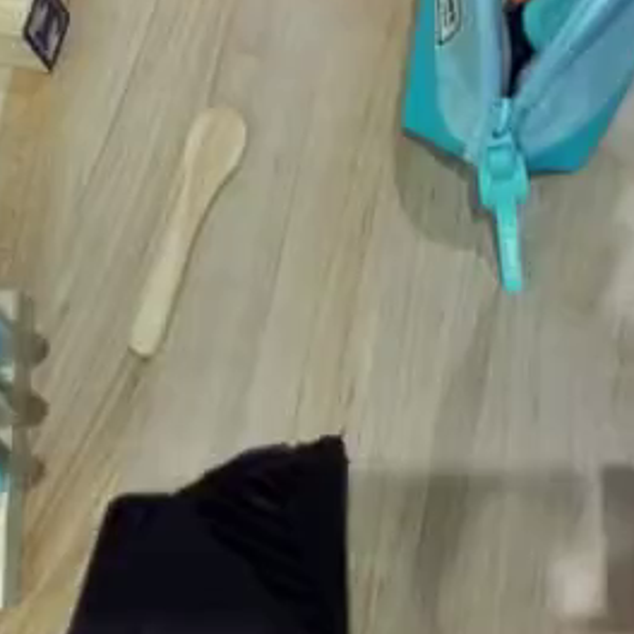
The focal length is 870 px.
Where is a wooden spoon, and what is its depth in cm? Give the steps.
Location: (217, 138)
Edges: (144, 357), (227, 108)
Apparent span = √((227 - 144)² + (357 - 108)²) = 262 px
Physical span ≈ 11.2 cm
Distance from the camera = focal length · physical span / apparent span = 870 · 11.2 / 262 = 37.2 cm
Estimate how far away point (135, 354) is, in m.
0.359
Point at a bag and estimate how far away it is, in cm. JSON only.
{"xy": [519, 123], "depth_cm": 31.3}
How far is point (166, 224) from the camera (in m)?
0.368
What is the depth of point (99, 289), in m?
0.366
